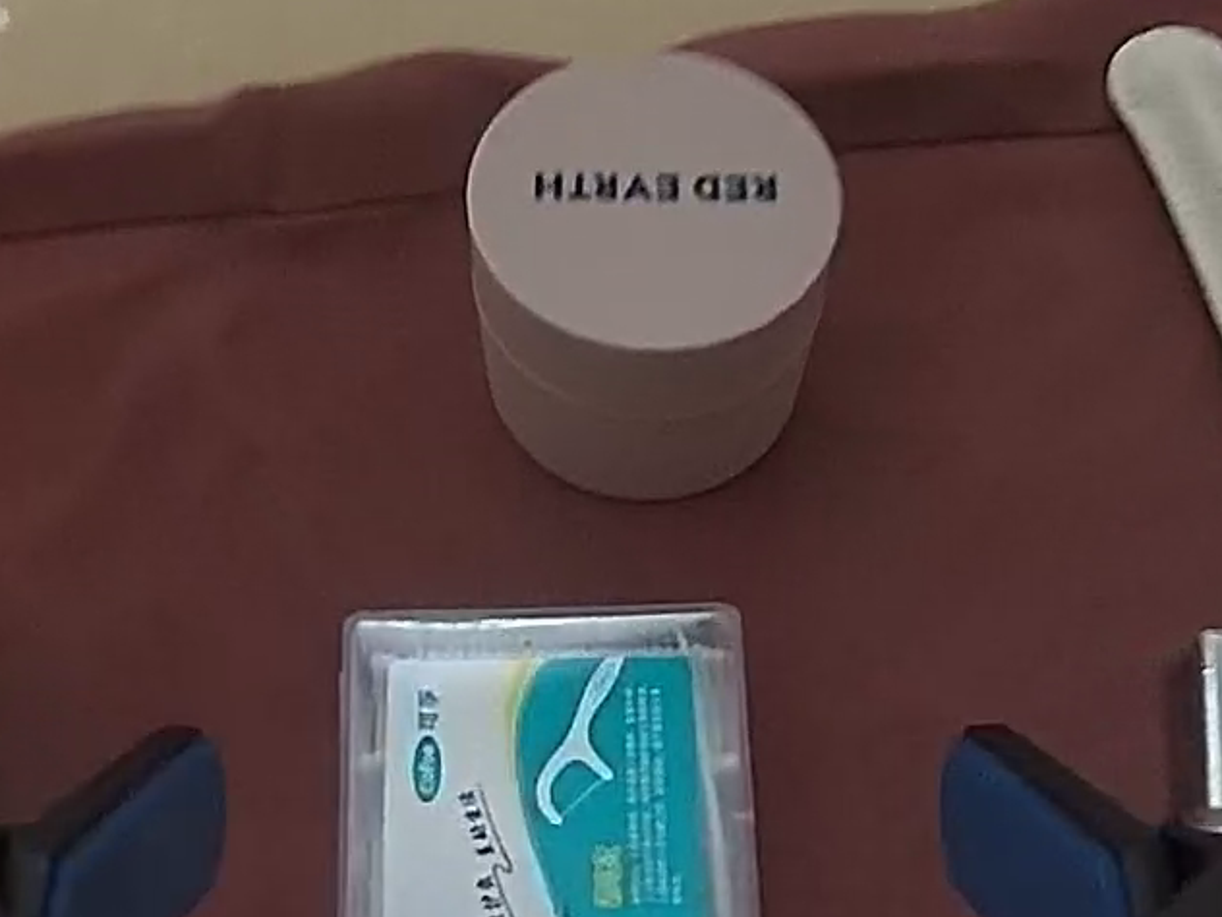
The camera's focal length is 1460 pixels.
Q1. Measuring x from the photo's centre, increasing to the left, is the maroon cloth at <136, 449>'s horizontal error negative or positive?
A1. Positive

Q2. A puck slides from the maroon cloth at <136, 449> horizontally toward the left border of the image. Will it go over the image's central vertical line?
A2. No

